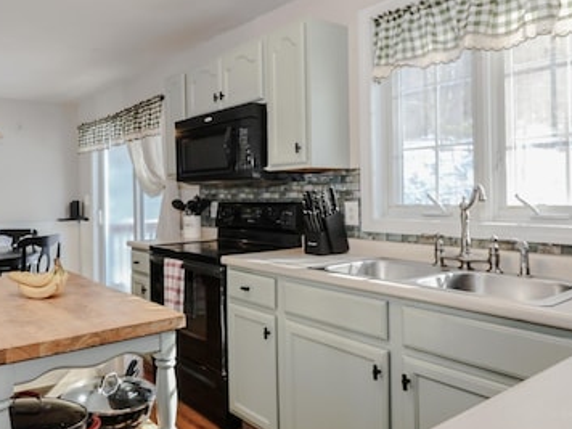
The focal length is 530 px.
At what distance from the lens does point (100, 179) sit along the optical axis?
5.50m

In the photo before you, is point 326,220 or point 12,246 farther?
point 12,246

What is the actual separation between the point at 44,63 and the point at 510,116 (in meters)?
3.53

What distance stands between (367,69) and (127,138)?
2.60m

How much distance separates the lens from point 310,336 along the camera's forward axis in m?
2.16

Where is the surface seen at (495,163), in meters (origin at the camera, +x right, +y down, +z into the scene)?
(0.84, -0.21, 2.31)

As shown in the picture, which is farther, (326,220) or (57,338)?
(326,220)

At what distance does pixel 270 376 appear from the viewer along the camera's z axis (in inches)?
92.9

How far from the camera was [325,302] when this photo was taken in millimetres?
2103

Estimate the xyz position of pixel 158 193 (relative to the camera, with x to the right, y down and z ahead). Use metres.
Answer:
(-1.09, -0.18, 4.35)

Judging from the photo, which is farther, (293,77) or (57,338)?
(293,77)

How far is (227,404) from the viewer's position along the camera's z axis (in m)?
2.60

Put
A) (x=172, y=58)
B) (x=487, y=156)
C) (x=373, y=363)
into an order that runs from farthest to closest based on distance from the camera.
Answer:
1. (x=172, y=58)
2. (x=487, y=156)
3. (x=373, y=363)

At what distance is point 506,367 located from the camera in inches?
62.1

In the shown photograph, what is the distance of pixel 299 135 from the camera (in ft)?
8.64

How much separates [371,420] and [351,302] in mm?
419

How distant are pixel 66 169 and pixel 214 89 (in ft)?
11.8

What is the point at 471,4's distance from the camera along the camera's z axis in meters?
2.27

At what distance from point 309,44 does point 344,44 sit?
0.84 feet

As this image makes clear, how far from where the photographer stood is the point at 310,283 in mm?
2166

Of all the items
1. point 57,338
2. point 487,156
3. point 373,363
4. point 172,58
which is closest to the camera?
point 57,338

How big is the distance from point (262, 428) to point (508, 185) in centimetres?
148

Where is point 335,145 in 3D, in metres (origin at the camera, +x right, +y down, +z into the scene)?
(0.23, -0.35, 2.71)
